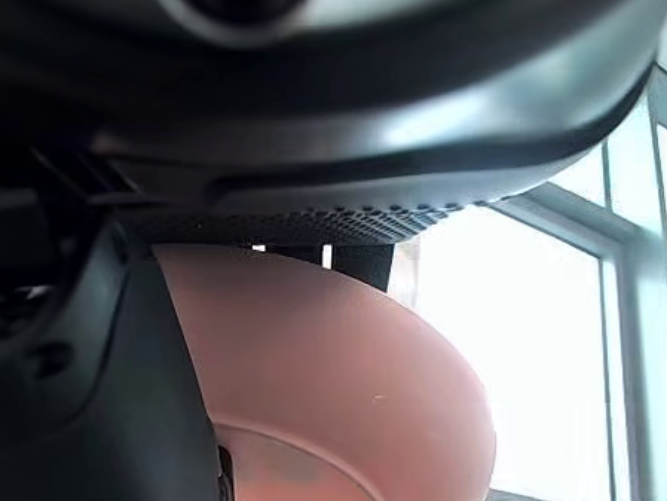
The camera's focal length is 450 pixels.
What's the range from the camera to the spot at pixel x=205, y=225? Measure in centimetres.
7.2 centimetres

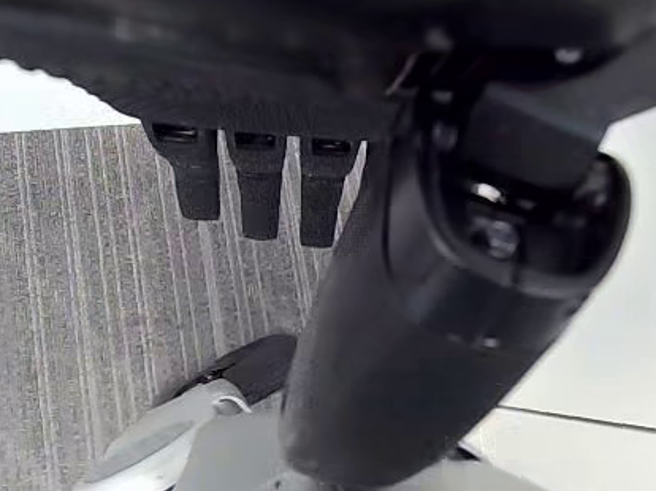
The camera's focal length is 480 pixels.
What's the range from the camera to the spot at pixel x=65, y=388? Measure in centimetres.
57.9 centimetres

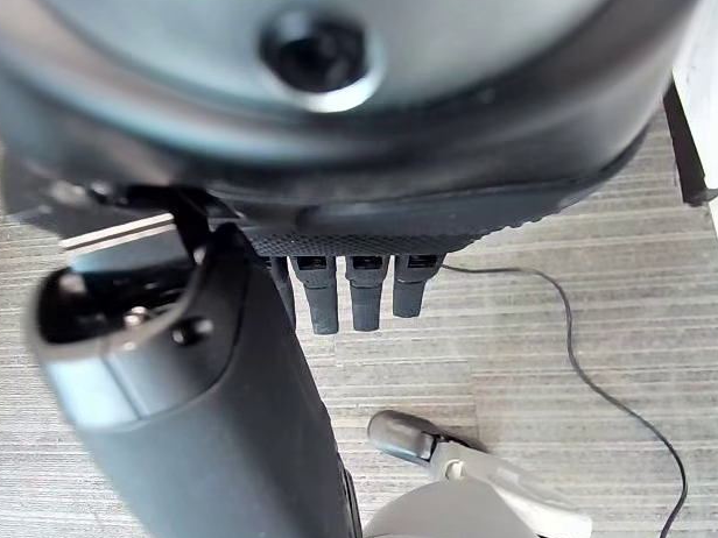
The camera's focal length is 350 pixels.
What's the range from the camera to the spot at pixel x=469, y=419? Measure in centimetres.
61.5 centimetres

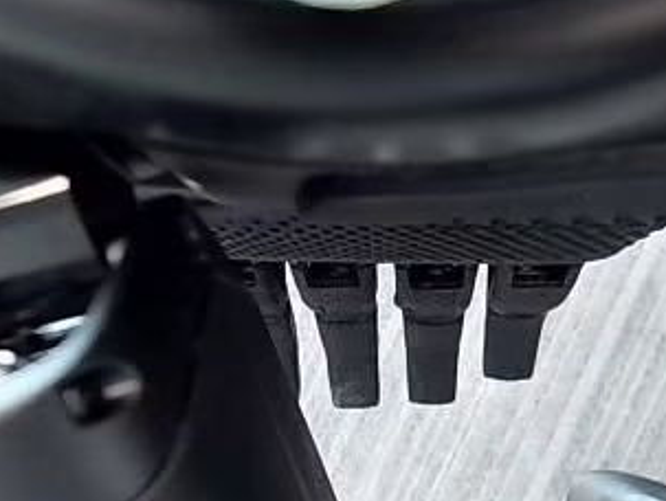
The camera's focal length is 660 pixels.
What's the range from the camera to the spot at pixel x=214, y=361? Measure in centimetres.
5.8 centimetres

